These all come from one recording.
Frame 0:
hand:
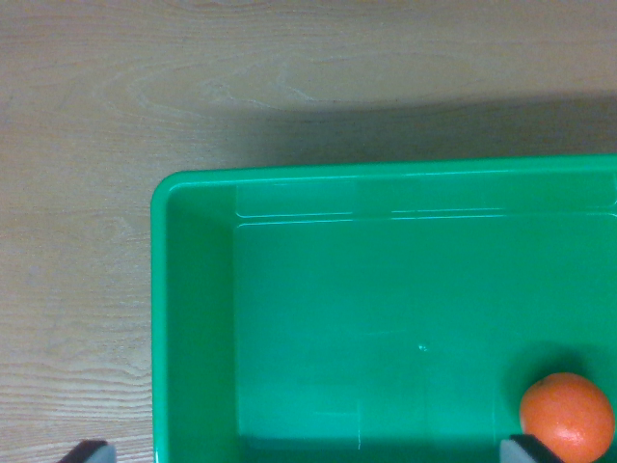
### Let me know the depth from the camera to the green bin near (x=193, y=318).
45.4 cm

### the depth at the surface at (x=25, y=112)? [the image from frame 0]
56.1 cm

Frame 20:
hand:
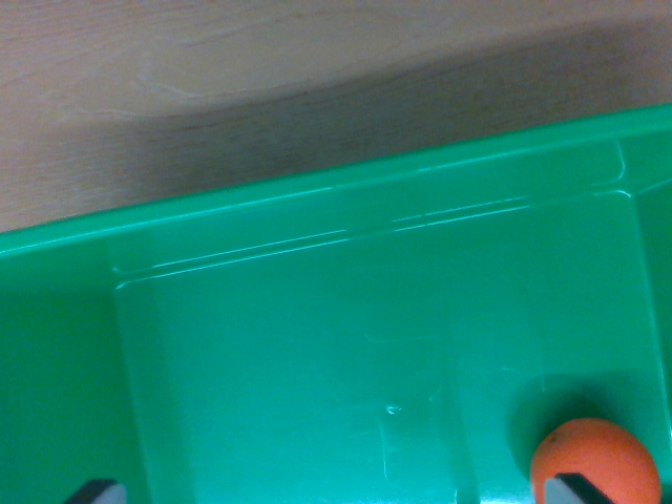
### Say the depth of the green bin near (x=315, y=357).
42.7 cm

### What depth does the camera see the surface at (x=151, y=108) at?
42.9 cm

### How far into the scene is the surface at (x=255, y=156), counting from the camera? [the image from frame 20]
42.6 cm

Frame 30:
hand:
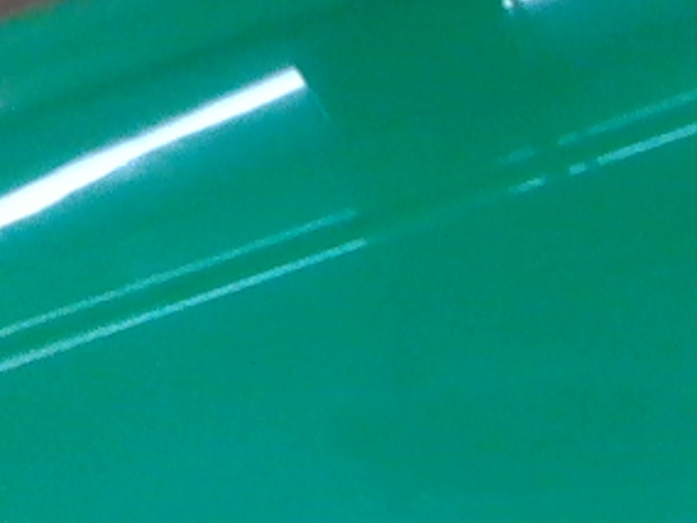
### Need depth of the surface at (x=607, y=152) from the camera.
30.4 cm

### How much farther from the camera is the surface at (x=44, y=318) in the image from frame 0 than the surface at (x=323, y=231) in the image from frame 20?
15.0 cm

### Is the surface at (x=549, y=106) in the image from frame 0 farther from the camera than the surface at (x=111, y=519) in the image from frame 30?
yes

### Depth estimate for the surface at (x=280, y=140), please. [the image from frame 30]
25.1 cm

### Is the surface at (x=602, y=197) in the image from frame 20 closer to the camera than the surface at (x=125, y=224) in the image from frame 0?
yes

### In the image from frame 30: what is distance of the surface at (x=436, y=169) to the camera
29.9 cm

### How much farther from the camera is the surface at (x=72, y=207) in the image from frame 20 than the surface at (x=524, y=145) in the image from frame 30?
13.3 cm

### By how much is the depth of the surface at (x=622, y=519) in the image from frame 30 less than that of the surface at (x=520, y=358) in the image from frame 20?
11.3 cm

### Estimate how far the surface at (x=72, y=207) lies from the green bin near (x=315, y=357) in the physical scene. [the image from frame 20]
19.2 cm

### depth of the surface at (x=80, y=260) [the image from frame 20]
35.2 cm

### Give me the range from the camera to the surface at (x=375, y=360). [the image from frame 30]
31.2 cm

